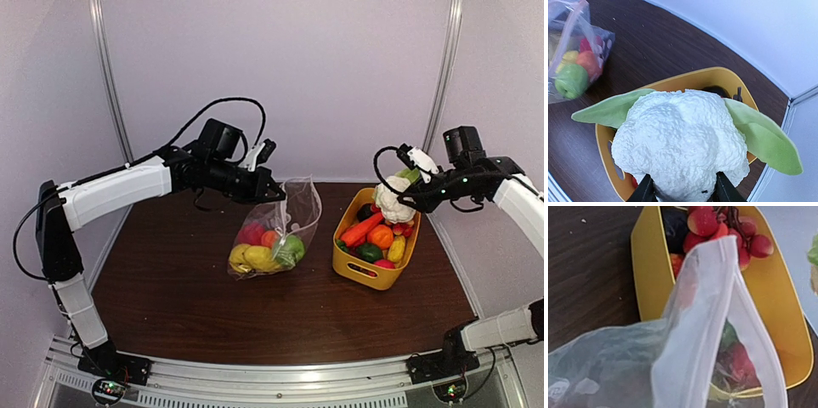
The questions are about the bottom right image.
distance camera to the point at (612, 242) (centimeters): 43
farther target (the point at (551, 377), the point at (612, 300)): point at (612, 300)
the point at (587, 245) z-depth (centimeters): 40
the point at (553, 291) camera depth (centimeters): 35
the point at (652, 287) distance from viewpoint (centimeters): 35
